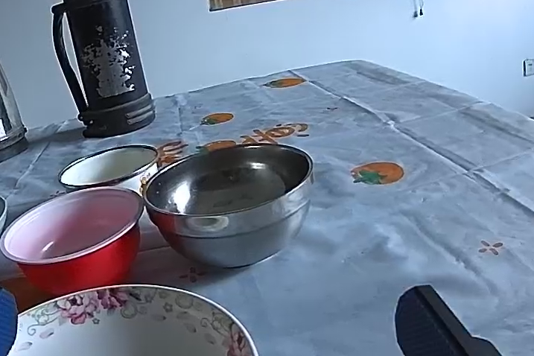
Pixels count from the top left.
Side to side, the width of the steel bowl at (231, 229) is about 10.9 centimeters.
